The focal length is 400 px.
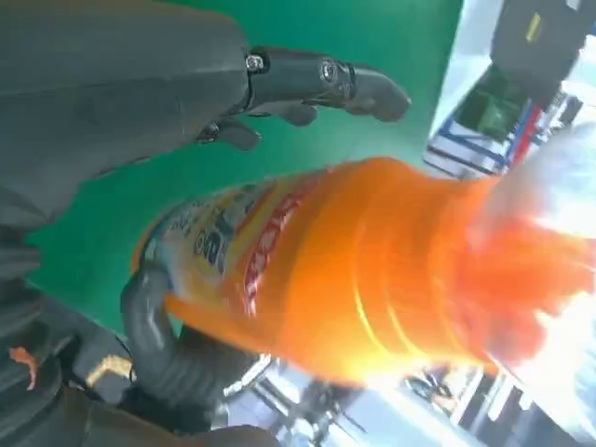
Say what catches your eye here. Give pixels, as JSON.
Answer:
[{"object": "bottle", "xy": [358, 262]}]

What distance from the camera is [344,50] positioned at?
49.2 cm

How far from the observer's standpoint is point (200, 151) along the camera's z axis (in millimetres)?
385

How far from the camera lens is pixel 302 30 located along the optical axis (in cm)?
41.9

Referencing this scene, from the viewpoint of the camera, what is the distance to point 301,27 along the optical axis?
41.7cm

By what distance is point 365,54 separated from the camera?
1.756 ft

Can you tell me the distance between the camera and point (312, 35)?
1.429ft
